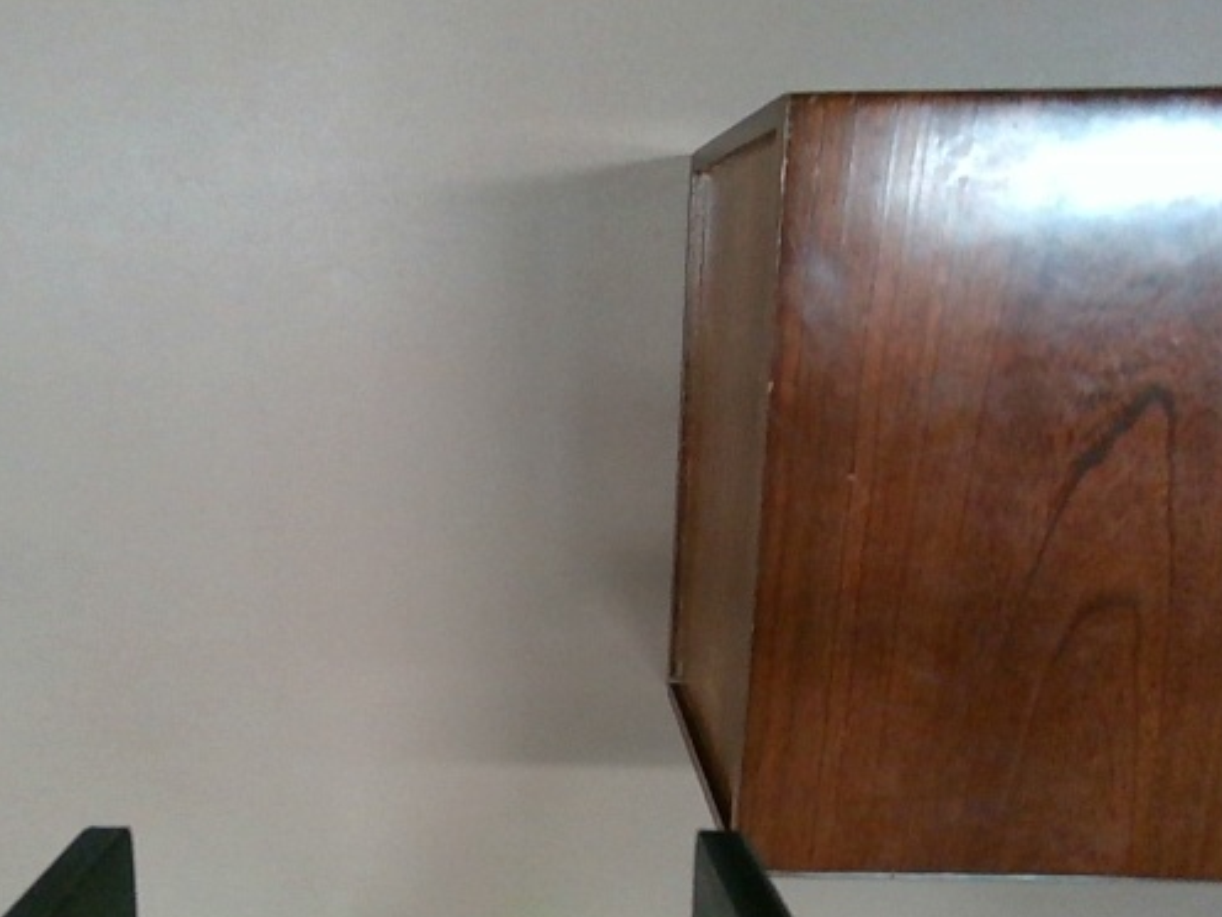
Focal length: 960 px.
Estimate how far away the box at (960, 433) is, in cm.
41.8
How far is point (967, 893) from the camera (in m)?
0.68
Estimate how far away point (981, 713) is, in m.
0.42
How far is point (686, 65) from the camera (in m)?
0.55
